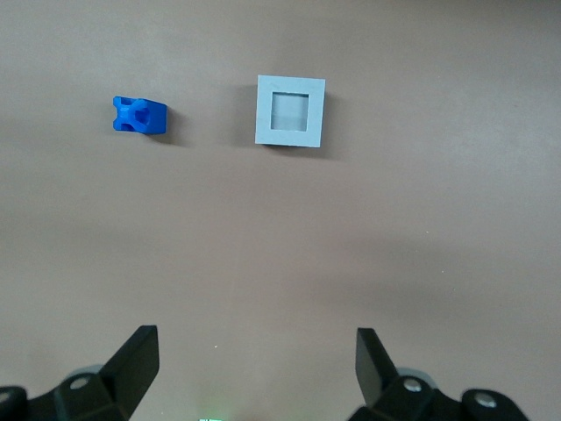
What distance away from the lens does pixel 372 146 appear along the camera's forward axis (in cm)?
54.8

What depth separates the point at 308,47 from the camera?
0.516 metres

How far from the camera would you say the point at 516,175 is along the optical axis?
1.831 ft

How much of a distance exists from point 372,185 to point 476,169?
17.3 cm

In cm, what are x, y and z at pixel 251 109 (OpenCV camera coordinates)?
(-5.3, -16.1, 53.5)

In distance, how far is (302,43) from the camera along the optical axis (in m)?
0.514

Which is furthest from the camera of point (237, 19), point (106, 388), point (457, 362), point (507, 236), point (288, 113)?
point (457, 362)

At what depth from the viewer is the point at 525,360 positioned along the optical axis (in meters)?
0.631

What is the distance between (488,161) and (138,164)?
0.577m

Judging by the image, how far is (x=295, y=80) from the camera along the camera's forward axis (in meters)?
0.450

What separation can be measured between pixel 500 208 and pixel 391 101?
0.262m

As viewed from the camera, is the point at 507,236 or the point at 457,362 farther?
the point at 457,362

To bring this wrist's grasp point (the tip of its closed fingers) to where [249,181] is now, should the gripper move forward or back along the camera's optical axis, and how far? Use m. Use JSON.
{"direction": "forward", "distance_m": 0.404}

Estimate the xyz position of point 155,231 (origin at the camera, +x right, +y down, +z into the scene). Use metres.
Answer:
(-0.220, 0.034, 0.576)

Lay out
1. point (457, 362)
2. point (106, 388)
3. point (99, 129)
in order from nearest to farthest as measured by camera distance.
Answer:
point (106, 388) → point (99, 129) → point (457, 362)

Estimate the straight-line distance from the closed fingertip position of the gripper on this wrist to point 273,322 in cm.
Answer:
48.1

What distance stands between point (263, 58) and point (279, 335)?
47.5cm

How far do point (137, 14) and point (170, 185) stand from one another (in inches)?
10.34

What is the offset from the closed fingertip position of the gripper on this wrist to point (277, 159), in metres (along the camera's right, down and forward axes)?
(-0.002, -0.138, 0.396)

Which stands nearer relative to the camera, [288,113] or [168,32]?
[288,113]

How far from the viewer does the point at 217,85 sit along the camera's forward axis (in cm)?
52.7

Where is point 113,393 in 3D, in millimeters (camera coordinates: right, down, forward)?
(-55, 59, 108)

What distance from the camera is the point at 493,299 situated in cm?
60.5

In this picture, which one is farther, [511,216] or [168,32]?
[511,216]

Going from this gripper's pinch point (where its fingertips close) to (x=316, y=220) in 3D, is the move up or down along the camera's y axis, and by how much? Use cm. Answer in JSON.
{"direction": "up", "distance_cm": 3.7}

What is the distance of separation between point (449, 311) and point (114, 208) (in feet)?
2.024

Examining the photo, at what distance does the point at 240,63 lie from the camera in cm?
52.0
